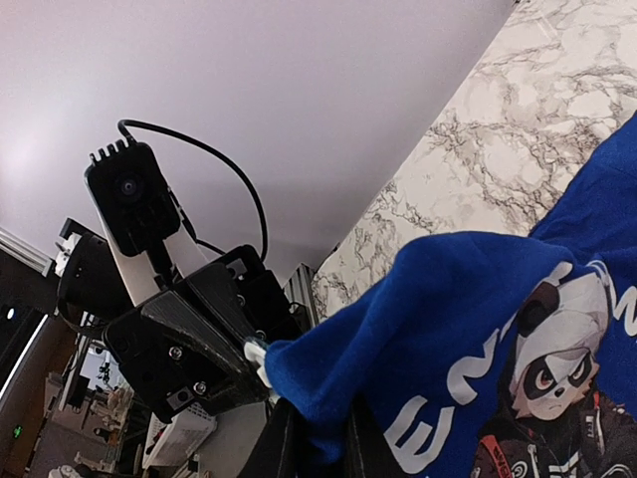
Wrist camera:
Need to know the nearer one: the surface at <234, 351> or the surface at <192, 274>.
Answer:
surface at <234, 351>
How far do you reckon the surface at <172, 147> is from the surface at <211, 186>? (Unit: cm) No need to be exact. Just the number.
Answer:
10
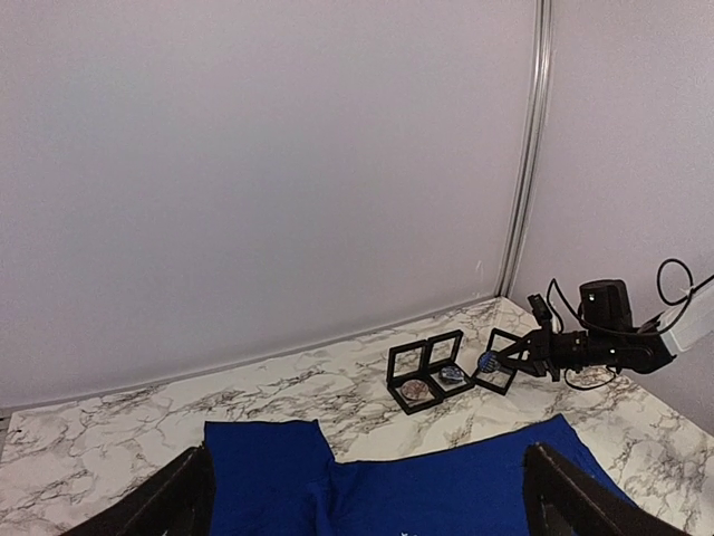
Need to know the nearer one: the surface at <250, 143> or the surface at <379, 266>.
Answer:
surface at <250, 143>
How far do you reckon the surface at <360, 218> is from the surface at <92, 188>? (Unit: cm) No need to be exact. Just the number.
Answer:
45
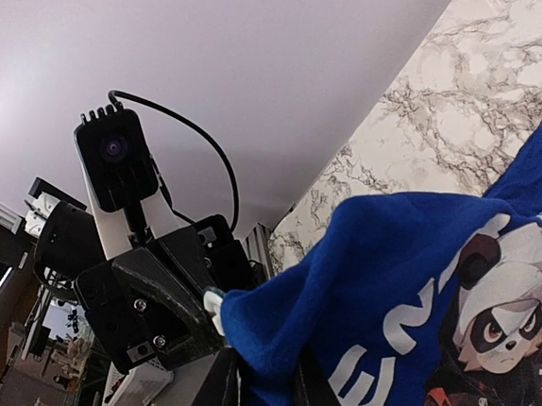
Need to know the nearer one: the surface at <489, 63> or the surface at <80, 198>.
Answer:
surface at <489, 63>
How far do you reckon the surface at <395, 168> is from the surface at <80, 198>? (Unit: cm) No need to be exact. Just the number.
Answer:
60
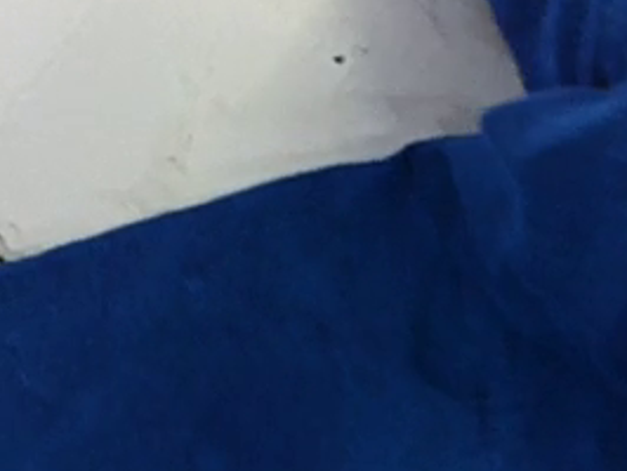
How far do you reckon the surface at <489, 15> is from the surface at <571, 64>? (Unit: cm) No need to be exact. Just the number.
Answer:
2
